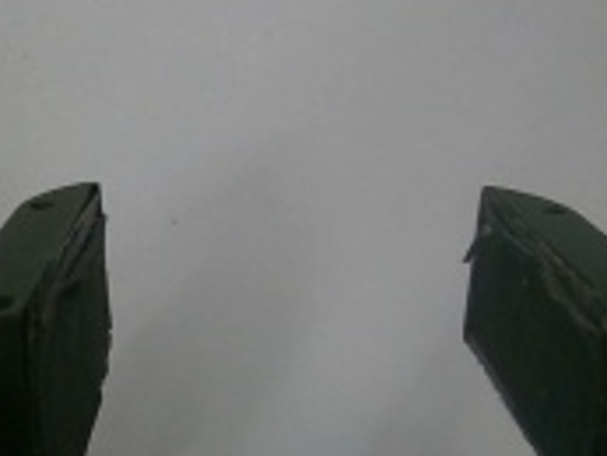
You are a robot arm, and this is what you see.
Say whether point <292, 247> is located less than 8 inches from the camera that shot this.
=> Yes.
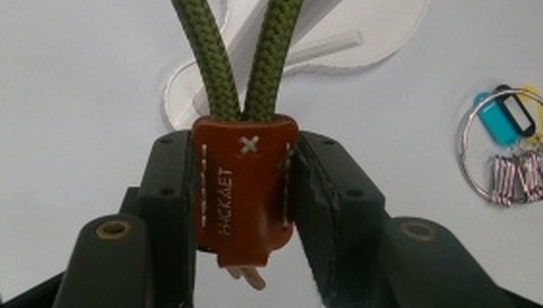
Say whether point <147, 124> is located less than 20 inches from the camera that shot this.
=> Yes.
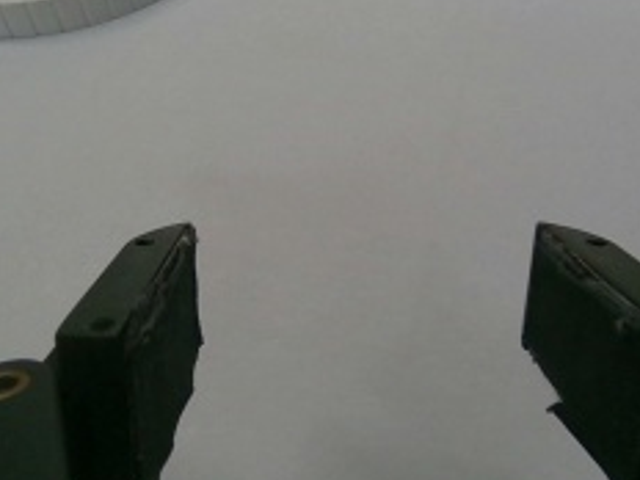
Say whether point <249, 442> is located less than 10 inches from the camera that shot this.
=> Yes.
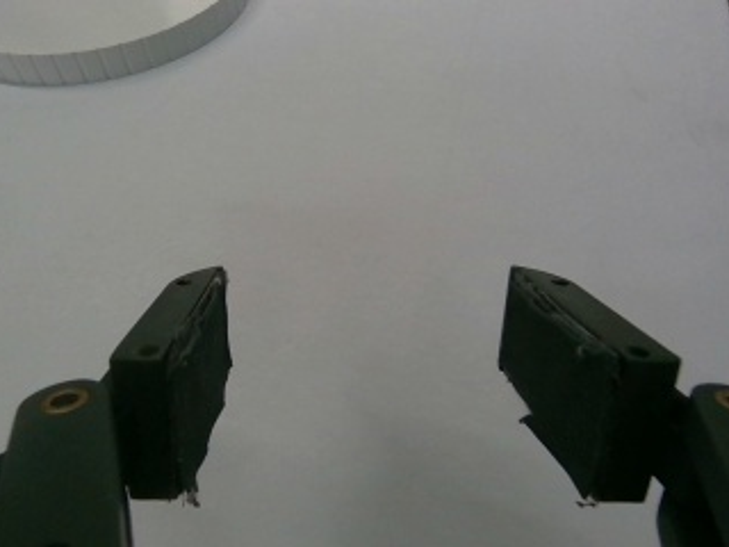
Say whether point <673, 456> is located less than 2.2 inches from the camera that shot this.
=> No.
